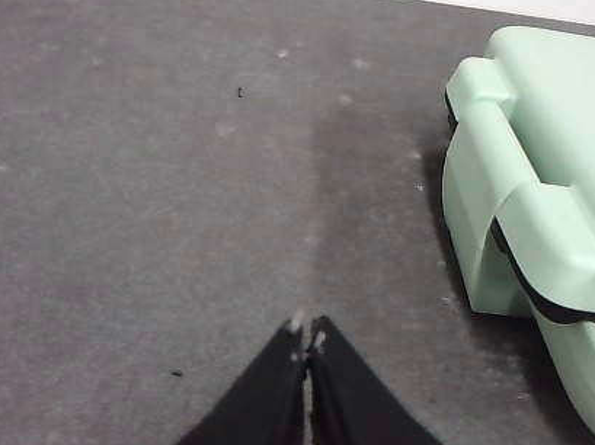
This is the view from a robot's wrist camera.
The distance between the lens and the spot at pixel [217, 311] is 11.3 in.
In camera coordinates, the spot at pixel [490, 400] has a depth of 10.6 in.
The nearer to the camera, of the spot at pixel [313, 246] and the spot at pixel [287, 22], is the spot at pixel [313, 246].
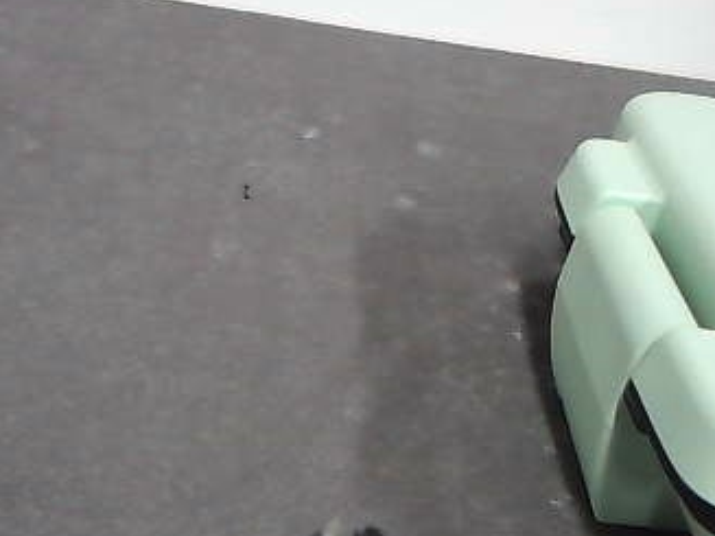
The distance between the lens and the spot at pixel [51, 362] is 13.0 in.
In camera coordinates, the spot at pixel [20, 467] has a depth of 11.3 in.
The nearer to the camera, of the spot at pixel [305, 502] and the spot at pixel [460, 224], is the spot at pixel [305, 502].
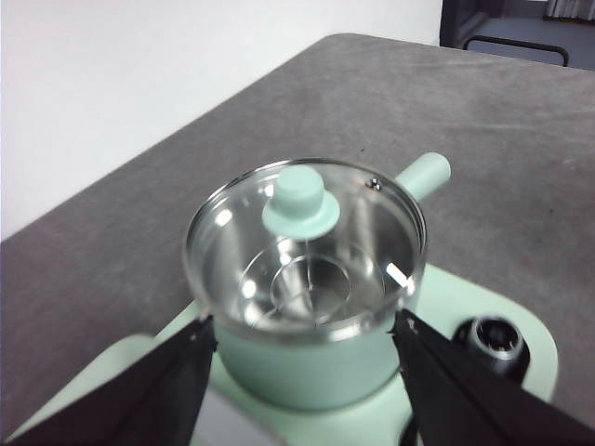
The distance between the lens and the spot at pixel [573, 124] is 23.0 in.
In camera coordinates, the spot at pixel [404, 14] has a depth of 45.4 in.
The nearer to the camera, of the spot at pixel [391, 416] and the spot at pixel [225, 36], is the spot at pixel [391, 416].
